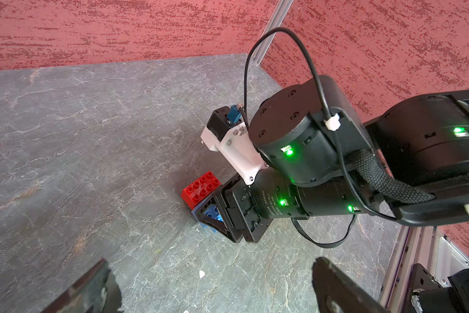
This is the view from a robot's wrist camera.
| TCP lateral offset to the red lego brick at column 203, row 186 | left by 1.5 centimeters |
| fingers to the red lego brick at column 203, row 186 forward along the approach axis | 22.0 centimeters |
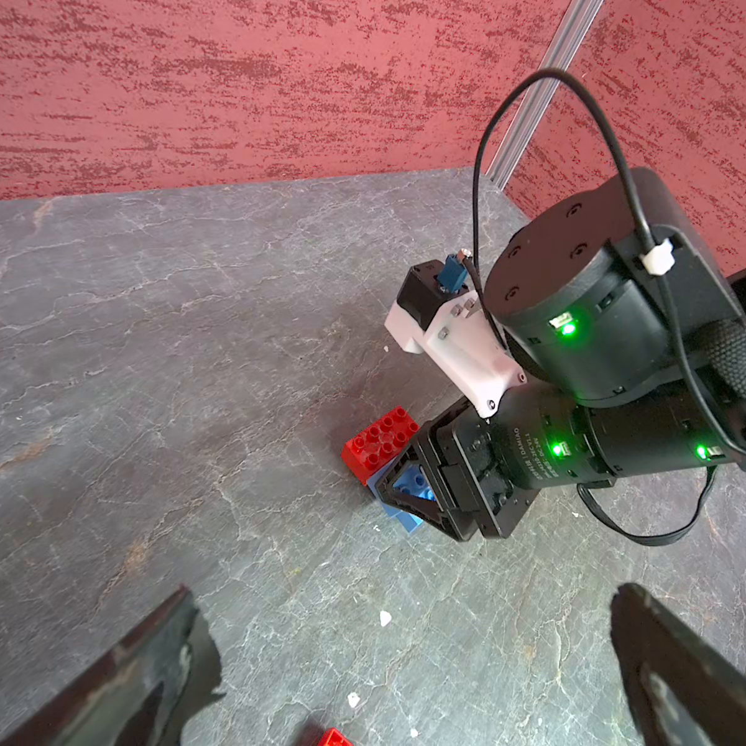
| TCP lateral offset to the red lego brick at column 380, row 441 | left by 2.1 centimeters |
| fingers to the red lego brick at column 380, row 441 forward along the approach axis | 21.3 centimeters |
